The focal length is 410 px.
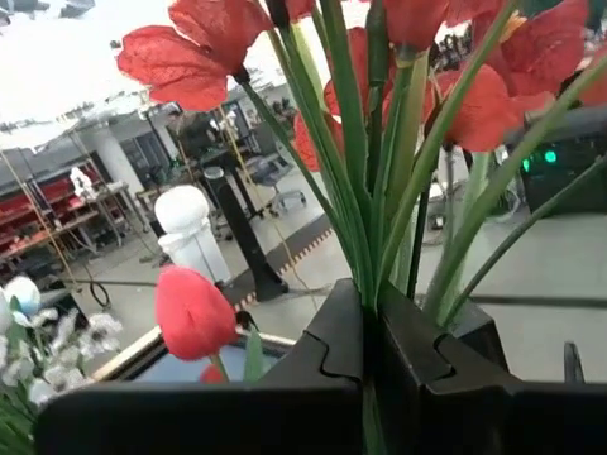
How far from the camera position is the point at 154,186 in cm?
523.2

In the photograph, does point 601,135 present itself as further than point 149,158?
No

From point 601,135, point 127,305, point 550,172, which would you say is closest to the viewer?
point 601,135

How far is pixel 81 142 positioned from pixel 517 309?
5.050 metres

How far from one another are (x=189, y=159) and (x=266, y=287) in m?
2.131

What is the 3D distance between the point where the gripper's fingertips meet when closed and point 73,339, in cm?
30.3

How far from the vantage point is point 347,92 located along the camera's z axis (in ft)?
0.311

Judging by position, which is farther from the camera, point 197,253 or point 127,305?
point 127,305

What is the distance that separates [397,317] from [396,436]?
22mm

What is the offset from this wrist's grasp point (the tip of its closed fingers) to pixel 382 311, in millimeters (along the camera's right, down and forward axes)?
(0, -2, -25)

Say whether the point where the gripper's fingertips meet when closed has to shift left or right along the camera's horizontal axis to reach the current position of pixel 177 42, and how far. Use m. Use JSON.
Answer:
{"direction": "left", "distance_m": 0.048}

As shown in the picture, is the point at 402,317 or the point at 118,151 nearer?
the point at 402,317

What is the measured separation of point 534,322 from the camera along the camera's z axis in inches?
67.17

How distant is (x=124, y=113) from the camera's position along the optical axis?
199.43 inches

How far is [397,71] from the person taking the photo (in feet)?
0.311

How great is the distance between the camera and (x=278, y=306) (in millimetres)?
2851

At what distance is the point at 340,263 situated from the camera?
121.50 inches

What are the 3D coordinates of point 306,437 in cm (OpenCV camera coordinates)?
(0.0, 1.8, 3.4)

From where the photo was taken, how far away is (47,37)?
374.4 cm

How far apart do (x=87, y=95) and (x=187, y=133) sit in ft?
4.755

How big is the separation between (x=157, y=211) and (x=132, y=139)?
2260mm

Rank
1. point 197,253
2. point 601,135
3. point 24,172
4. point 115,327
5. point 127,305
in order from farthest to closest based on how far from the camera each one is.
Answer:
point 24,172, point 127,305, point 197,253, point 601,135, point 115,327

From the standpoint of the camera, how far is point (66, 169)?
16.523 feet

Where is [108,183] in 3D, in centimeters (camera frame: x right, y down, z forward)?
(-241.0, -53.9, 517.2)

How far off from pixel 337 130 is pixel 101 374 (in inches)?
36.66

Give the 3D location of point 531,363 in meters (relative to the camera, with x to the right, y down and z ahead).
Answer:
(0.884, 0.527, 1.517)

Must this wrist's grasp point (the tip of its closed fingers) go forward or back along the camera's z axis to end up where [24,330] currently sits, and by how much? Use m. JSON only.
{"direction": "forward", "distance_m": 0.240}
